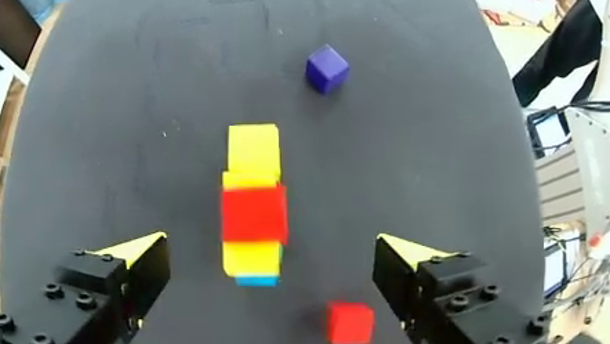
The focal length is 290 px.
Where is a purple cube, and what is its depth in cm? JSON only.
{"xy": [326, 67], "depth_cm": 27.0}
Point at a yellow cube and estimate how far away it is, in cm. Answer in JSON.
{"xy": [246, 260], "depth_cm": 15.3}
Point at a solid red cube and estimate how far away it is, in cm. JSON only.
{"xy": [349, 319], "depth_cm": 19.1}
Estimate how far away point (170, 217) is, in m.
0.250
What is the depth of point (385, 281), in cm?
9.5
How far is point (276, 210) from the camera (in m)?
0.136
